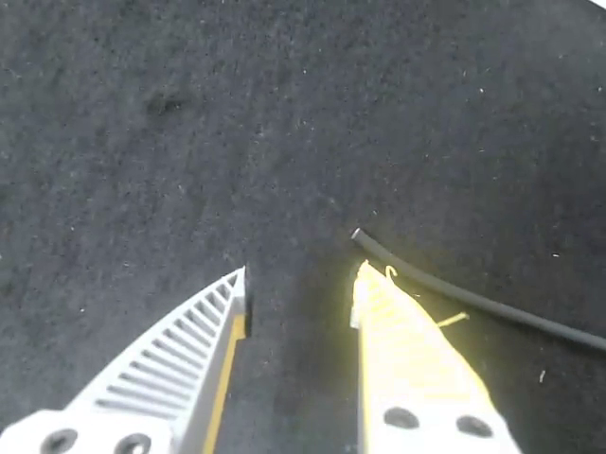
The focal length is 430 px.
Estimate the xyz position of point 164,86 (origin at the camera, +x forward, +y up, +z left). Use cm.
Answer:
(16.8, 5.3, 5.0)

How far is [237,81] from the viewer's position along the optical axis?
167 millimetres

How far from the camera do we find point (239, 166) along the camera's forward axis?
0.531 feet

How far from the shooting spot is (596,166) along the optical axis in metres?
0.157

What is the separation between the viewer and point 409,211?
0.156m

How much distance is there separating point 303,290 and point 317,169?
0.045m

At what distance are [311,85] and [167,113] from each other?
0.056m

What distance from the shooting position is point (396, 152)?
160 mm

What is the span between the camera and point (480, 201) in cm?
15.6

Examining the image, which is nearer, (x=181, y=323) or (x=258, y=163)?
(x=181, y=323)

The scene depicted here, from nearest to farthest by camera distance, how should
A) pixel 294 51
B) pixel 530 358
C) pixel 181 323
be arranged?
1. pixel 181 323
2. pixel 530 358
3. pixel 294 51

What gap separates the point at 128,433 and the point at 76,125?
5.25 inches

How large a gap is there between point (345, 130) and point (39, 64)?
0.408 feet

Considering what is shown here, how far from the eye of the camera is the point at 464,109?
16.2 centimetres

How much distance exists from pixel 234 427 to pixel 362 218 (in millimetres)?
85

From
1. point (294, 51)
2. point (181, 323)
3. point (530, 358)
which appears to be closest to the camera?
point (181, 323)

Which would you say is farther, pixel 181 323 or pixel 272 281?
pixel 272 281

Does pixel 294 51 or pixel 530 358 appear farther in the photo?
pixel 294 51

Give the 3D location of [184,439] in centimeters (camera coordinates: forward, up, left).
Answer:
(7.5, -3.7, 1.9)

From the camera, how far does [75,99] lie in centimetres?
16.9

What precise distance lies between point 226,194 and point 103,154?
0.050 m

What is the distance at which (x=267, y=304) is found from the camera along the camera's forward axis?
6.05 inches

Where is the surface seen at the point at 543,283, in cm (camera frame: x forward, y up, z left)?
(15.1, -2.1, -8.8)
